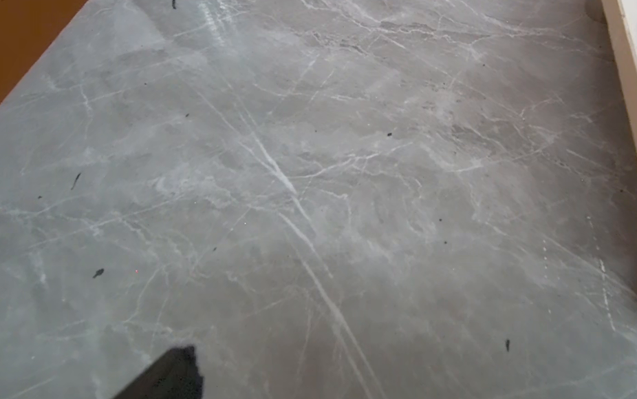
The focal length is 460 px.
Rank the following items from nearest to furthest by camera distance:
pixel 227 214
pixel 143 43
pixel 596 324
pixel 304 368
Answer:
pixel 596 324 → pixel 304 368 → pixel 227 214 → pixel 143 43

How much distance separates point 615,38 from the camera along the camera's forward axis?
13.7 cm

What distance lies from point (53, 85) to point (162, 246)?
14.4 cm

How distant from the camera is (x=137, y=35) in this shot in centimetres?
30.9

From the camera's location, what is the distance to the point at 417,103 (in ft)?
0.730

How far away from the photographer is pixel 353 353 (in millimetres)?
175

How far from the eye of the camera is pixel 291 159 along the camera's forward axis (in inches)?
8.89

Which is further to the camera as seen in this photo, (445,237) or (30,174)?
(30,174)

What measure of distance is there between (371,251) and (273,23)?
16.0cm

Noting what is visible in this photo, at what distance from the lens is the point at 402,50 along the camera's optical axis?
244 mm

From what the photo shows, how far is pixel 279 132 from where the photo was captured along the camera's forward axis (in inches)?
9.31

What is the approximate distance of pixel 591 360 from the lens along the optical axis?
148 mm

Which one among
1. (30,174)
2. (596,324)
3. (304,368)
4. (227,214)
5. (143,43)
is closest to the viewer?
(596,324)

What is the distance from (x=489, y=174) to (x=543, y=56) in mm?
76

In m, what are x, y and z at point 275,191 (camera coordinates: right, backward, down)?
(-0.017, -0.219, -0.005)

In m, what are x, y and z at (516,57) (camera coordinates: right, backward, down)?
(0.103, -0.220, -0.069)

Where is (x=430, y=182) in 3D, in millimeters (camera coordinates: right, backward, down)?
(49, -199, -7)

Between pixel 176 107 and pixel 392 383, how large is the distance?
0.572 ft

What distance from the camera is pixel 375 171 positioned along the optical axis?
0.688 ft

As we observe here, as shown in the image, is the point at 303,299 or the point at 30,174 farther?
the point at 30,174

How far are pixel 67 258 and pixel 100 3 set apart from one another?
0.617 feet

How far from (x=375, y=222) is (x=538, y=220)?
66 millimetres

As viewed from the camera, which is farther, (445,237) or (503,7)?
(503,7)
